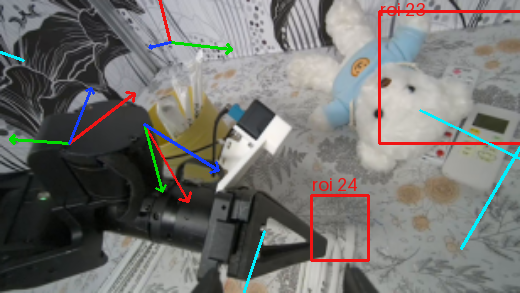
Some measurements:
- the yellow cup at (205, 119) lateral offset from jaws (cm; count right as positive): -11.1
